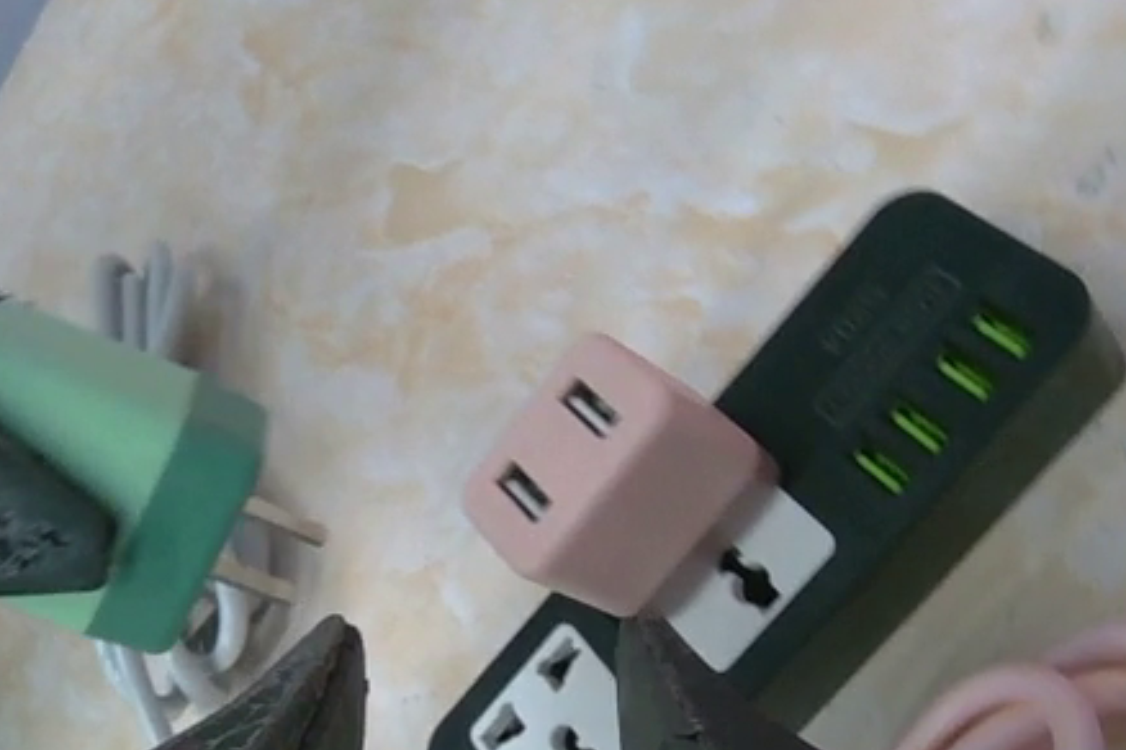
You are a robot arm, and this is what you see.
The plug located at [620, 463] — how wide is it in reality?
40 mm
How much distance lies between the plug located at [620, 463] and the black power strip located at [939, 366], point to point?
65 mm
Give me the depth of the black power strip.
199 mm
